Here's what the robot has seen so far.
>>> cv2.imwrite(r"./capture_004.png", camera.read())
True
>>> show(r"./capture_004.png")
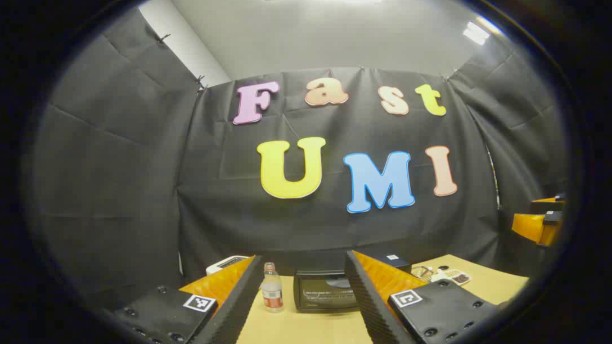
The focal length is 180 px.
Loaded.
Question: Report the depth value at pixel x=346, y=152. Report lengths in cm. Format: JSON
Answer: {"estimate_cm": 90.5}

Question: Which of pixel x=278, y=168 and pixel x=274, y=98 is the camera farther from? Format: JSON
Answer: {"estimate": "pixel x=274, y=98"}

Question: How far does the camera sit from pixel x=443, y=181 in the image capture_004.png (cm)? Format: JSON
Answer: {"estimate_cm": 79.9}

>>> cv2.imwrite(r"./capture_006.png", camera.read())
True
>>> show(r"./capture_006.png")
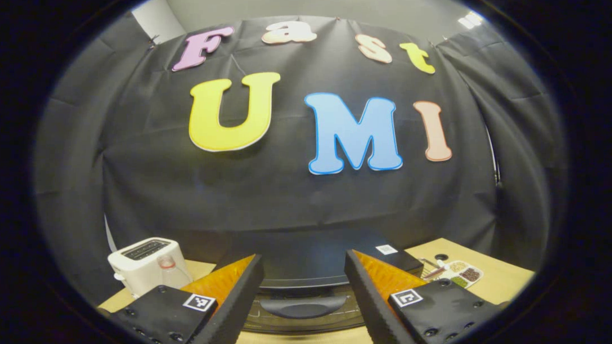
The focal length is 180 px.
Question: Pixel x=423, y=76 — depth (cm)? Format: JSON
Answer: {"estimate_cm": 70.8}

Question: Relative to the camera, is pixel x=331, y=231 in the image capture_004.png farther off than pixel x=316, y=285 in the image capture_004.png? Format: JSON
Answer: {"estimate": true}

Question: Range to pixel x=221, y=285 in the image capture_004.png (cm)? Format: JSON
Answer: {"estimate_cm": 8.3}

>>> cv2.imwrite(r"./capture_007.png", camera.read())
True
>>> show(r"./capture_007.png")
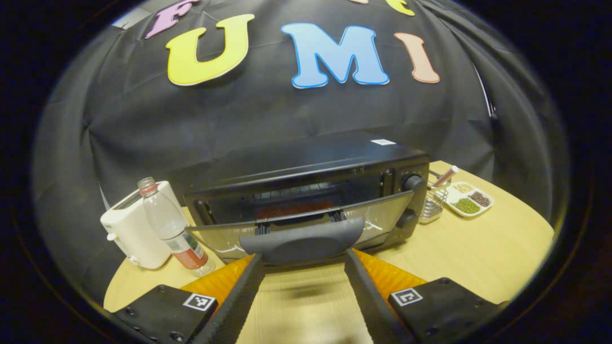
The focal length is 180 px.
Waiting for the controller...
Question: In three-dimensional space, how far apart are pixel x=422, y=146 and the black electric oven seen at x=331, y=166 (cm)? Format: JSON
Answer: {"estimate_cm": 60.1}

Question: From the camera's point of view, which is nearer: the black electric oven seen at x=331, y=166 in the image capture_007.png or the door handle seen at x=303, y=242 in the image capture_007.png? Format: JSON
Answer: {"estimate": "door handle"}

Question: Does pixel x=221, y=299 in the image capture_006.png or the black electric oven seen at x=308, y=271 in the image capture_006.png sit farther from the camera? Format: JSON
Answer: {"estimate": "black electric oven seen at x=308, y=271 in the image capture_006.png"}

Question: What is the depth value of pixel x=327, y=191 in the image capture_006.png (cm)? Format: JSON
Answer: {"estimate_cm": 57.6}

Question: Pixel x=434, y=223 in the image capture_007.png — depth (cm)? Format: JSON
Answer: {"estimate_cm": 32.0}

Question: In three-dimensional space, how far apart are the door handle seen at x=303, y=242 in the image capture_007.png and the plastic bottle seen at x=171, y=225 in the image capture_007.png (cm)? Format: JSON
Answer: {"estimate_cm": 24.2}

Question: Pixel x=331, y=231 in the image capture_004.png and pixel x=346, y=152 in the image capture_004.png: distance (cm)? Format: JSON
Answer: {"estimate_cm": 45.4}

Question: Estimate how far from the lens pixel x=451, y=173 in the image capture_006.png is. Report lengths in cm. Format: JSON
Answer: {"estimate_cm": 63.2}

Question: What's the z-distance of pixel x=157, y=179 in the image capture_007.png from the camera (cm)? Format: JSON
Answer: {"estimate_cm": 50.5}

